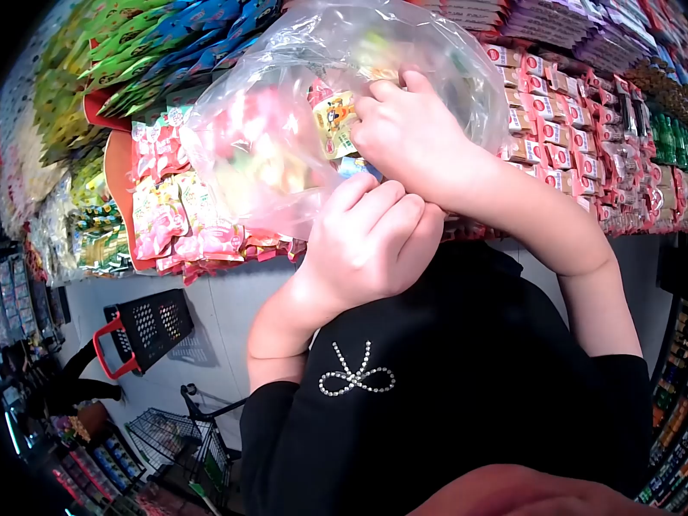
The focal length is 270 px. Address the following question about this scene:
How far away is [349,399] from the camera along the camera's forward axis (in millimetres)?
181

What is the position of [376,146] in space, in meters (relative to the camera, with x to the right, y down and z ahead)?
(0.020, -0.074, 0.164)

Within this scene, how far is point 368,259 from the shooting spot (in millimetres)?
141

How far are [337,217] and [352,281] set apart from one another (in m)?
0.04

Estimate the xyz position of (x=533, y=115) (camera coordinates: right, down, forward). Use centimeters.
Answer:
(23.0, -18.2, 23.0)

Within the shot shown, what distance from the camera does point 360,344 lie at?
21.2 cm

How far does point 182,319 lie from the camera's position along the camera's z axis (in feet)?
4.96

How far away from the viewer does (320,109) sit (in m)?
0.26

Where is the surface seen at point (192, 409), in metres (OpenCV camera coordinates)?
(-1.164, 1.105, 1.493)

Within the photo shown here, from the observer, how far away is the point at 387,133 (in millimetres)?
155

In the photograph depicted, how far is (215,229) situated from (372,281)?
243 millimetres

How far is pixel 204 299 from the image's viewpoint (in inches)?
62.69

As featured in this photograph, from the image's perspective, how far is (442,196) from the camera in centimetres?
16.1

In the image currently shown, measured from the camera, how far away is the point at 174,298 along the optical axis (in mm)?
1514
